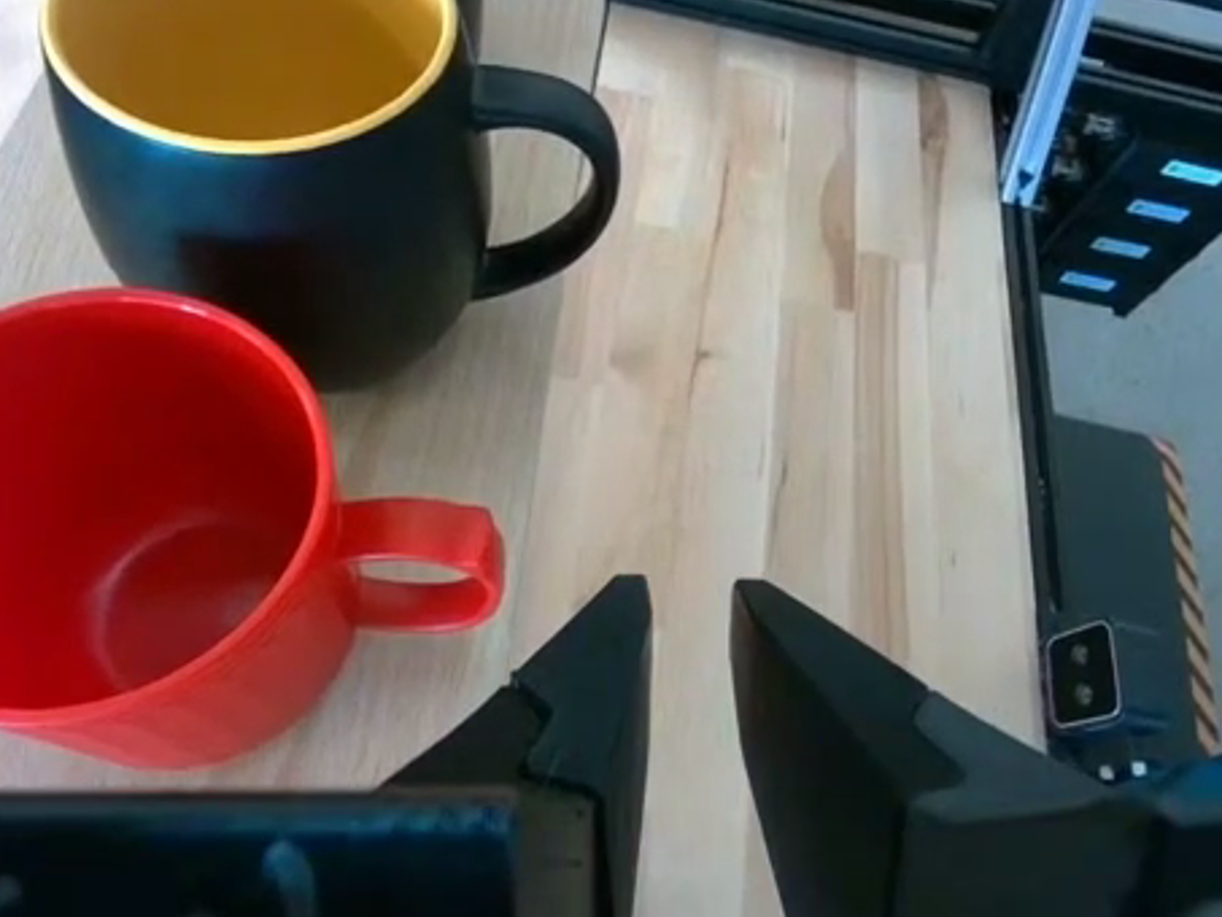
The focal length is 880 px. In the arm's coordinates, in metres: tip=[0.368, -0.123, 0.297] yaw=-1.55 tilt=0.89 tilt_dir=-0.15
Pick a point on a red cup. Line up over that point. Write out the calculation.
Red cup: at (68, 535)
Where the gripper would land: (501, 861)
Gap right in the picture ≈ -0.125 m
Gap up in the picture ≈ 0.055 m
Picture right, in the arm's axes = (cos(yaw), sin(yaw)) = (cos(-1.55), sin(-1.55)) = (0.021, -1.000)
Picture up, in the arm's axes = (-sin(yaw), cos(yaw)) = (1.000, 0.021)
Move = gap right × picture right + gap up × picture up = -0.125 × (0.021, -1.000) + 0.055 × (1.000, 0.021) = (0.052, 0.126) m
Target = tip + move = (0.368, -0.123) + (0.052, 0.126) = (0.420, 0.003) m
Distance to move = √(0.052² + 0.126²) = 0.136 m
Lined up to begin with (within 0.02 m)? 0.136 ≥ 0.02, so no
